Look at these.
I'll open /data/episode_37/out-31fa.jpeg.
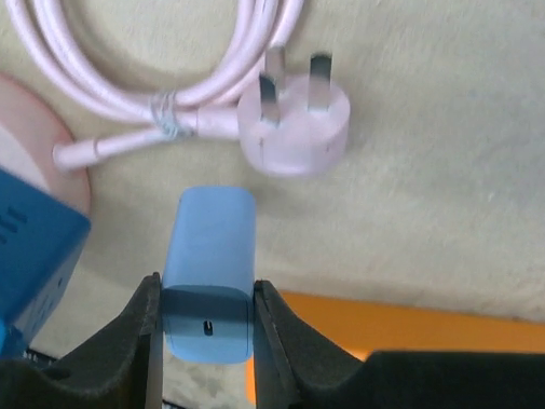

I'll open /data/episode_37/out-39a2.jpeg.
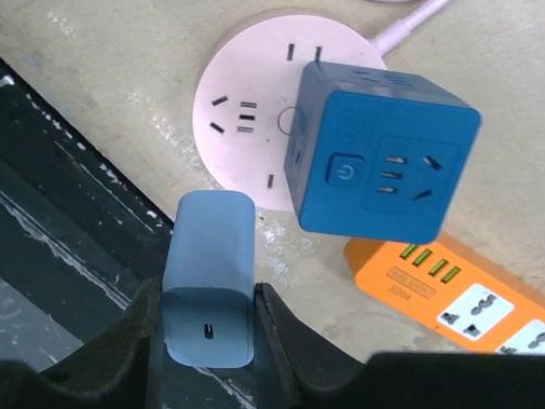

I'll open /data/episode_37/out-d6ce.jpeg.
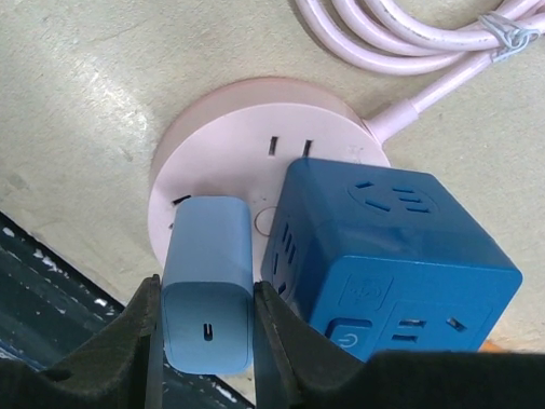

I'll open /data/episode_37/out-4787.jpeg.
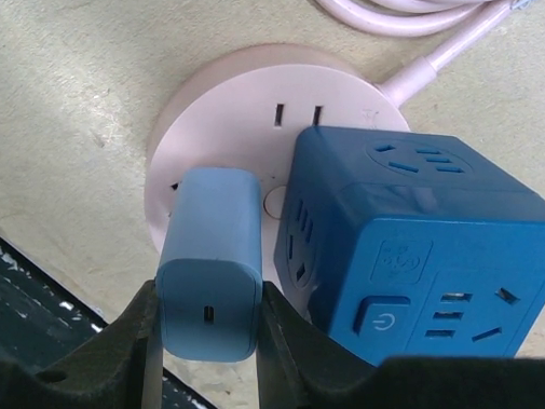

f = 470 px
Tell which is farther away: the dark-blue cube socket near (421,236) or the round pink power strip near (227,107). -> I think the round pink power strip.
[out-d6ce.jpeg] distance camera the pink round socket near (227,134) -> Estimated at 167 mm.
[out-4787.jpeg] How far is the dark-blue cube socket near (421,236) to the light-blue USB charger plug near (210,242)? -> I'd say 51 mm.
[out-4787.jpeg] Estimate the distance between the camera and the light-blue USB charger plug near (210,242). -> Depth: 122 mm.
